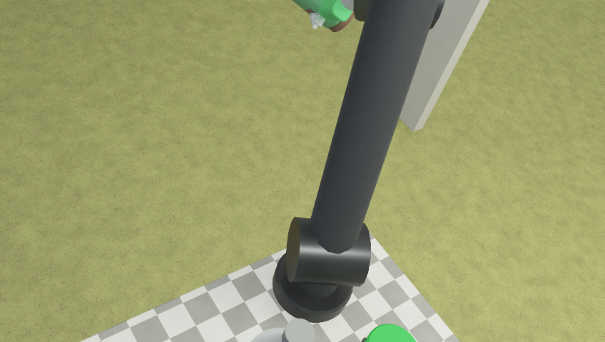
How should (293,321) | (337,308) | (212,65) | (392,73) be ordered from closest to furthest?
(293,321), (392,73), (337,308), (212,65)

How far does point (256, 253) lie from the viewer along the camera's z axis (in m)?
2.05

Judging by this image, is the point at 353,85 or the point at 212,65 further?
the point at 212,65

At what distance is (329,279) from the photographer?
2.735 feet

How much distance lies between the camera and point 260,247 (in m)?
2.07

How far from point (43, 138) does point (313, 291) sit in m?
1.67

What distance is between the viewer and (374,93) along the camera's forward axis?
0.68 metres

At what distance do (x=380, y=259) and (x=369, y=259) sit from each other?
194mm

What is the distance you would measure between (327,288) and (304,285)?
0.04 metres

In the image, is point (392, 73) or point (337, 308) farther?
point (337, 308)

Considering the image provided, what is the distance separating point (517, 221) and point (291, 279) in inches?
73.47

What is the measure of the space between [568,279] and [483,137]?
2.620 feet

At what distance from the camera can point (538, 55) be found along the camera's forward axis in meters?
3.44

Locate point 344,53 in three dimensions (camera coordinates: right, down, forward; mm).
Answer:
(224, -618, 2998)

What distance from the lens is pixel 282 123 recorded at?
99.64 inches

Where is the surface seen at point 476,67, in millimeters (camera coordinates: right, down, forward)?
(976, -583, 3198)

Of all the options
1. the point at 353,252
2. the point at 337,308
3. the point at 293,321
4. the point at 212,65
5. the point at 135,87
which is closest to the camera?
the point at 293,321

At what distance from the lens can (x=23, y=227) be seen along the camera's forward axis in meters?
1.91

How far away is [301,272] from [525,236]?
1.85m

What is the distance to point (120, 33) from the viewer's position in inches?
106.07

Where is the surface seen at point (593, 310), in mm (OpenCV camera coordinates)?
(1134, 544, 2220)

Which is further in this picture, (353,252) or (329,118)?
(329,118)

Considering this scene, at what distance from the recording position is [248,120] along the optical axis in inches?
98.21
